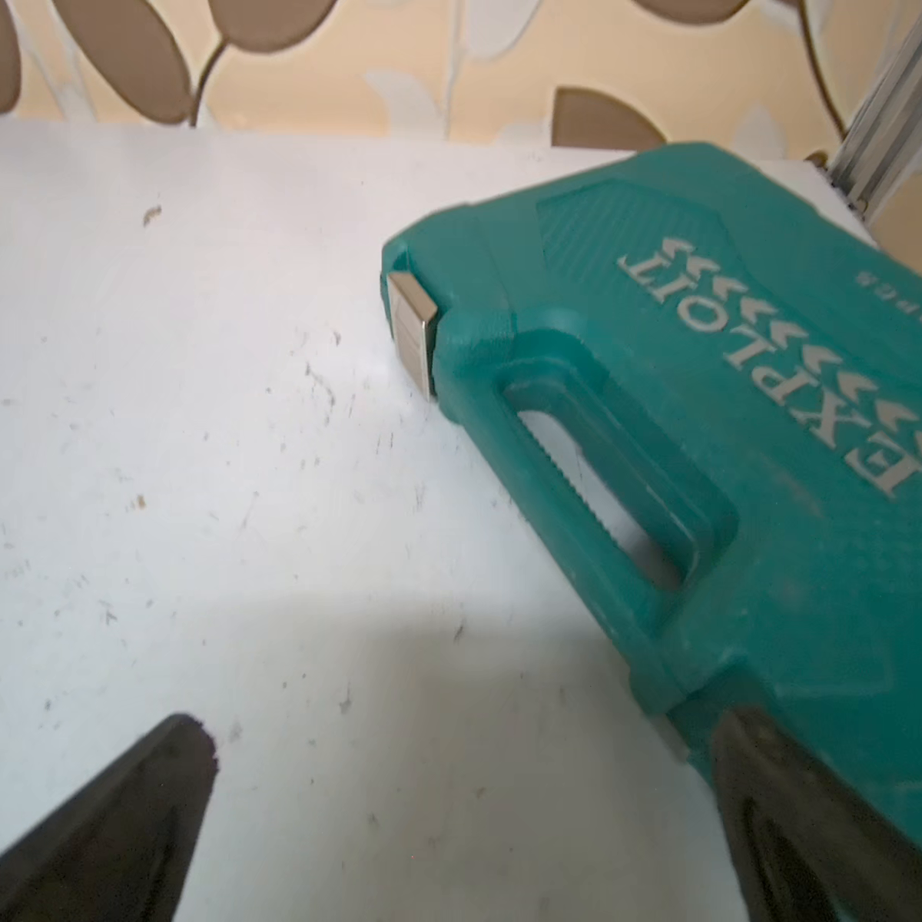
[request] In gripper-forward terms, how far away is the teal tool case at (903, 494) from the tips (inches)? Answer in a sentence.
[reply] To be level with the teal tool case at (903, 494), the gripper must still advance 2.5 in.
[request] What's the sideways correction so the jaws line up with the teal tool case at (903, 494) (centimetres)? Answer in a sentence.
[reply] The horizontal offset in the image from the tool tip to the teal tool case at (903, 494) is 12.6 cm right.
